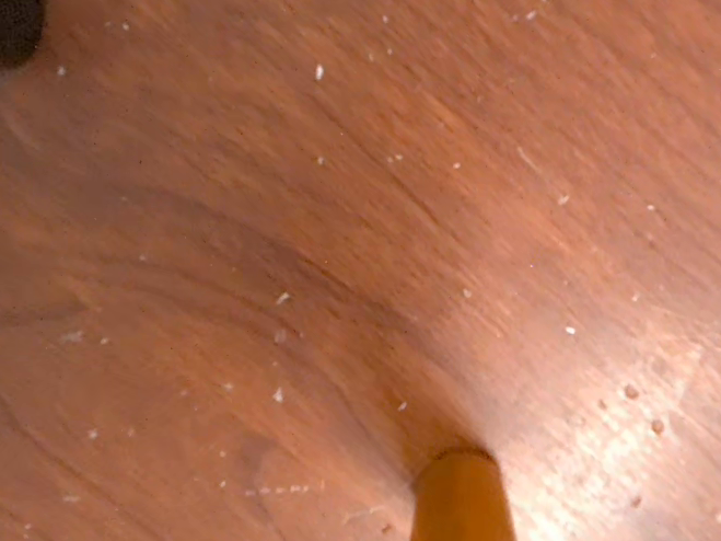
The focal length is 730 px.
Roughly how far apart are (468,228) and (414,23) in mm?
36

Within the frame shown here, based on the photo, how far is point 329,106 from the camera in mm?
132

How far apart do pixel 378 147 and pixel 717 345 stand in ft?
0.253

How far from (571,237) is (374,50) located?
0.159 ft

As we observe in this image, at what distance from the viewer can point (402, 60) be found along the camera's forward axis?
0.426ft

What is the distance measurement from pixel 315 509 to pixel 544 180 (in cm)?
7.5

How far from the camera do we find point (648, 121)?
0.427 feet

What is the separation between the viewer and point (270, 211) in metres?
0.137

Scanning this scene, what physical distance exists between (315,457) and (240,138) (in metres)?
0.058

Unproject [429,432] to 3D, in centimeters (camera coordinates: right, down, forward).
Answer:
(1.4, 3.0, 14.5)

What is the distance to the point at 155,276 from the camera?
14.0 cm

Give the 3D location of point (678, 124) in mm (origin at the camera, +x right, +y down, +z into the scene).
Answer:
(60, -26, 130)

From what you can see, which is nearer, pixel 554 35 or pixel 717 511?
pixel 554 35

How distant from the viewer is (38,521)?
5.97 inches

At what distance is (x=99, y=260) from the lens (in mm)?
140

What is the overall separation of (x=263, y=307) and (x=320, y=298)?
1.0cm

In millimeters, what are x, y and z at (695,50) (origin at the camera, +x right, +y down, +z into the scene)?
(62, -38, 127)

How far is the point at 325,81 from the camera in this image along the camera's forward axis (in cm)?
13.1

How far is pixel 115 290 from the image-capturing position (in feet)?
0.462
